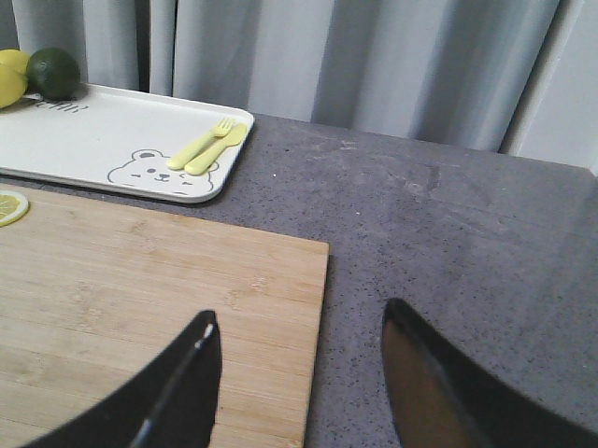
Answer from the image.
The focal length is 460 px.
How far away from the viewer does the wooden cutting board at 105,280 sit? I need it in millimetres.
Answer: around 357 millimeters
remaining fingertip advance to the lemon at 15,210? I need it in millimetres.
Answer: around 283 millimeters
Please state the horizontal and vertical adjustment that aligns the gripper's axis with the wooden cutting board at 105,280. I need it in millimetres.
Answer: left by 152 millimeters / down by 103 millimeters
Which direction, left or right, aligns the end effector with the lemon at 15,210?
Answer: left
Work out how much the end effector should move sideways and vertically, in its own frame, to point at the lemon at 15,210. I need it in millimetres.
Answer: left by 251 millimeters / down by 70 millimeters
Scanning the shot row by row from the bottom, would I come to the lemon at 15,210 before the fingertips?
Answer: no
